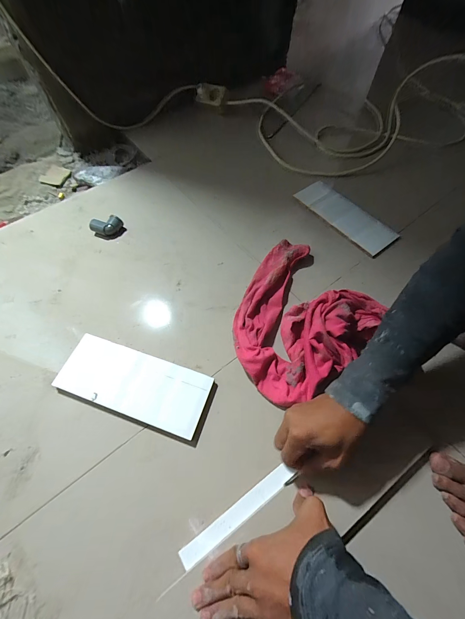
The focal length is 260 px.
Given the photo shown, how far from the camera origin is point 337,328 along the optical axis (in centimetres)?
41.2

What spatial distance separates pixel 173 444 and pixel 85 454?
13.3cm

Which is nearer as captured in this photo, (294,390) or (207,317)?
(294,390)

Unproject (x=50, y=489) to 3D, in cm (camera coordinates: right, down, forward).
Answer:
(-26.1, 25.8, 37.0)

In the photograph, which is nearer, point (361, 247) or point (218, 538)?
point (218, 538)

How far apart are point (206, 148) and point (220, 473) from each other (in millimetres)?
875

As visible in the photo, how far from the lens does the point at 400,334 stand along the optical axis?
1.029 feet

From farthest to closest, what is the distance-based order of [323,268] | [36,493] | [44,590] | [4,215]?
[4,215] → [323,268] → [36,493] → [44,590]

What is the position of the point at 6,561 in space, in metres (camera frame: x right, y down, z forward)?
(-0.289, 0.323, 0.330)

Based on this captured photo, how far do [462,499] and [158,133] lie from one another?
3.260ft

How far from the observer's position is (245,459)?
386 mm

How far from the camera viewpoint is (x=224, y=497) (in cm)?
36.4

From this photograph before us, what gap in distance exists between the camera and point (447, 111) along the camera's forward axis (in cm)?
76.8

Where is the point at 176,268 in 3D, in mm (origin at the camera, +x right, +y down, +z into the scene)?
(-117, -87, 546)

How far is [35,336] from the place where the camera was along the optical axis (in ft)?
1.542

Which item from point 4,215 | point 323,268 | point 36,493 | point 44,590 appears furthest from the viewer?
point 4,215

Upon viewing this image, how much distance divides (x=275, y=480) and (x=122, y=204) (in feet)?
2.064

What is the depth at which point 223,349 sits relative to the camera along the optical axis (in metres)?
0.468

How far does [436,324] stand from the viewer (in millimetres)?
301

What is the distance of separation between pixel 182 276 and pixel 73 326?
22.4 cm

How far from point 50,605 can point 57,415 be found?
223mm

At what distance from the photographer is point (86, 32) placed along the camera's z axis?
23.41 inches

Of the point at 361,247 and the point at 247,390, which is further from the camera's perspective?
the point at 361,247
